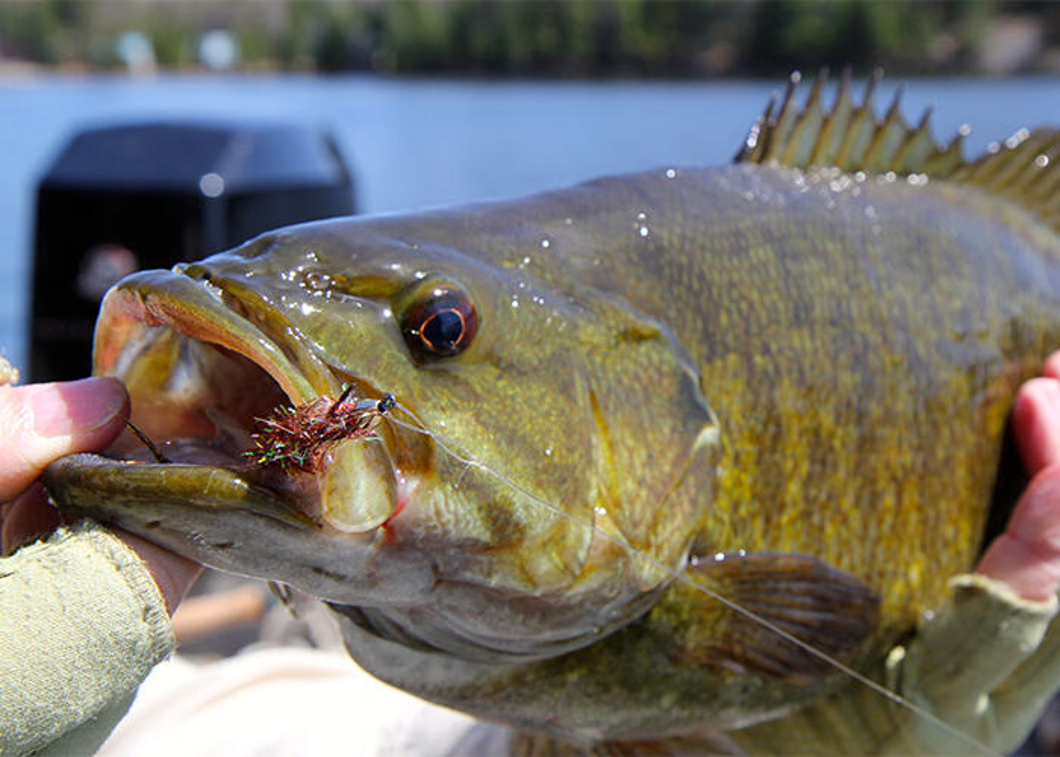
**Which is farther away in this picture, point column 779, row 333 or point column 114, row 152?**
Point column 114, row 152

**Work out how far point column 336, row 280 is from the camera's viewpoint. [centimeters] Roughly is fine.**
~85 centimetres

**Verify: the outboard motor @ column 162, row 212 has smaller depth from the camera than point column 804, row 479.**
No

**Length of the straight line joining point column 779, row 333 and the outboard motor @ column 162, row 212 in centimeters? Roughly is fine.**
~142 centimetres

**How far apart are point column 804, row 479 and point column 336, row 280 in real space, point to point in centimeters? Roughly is fine.**
~39 centimetres

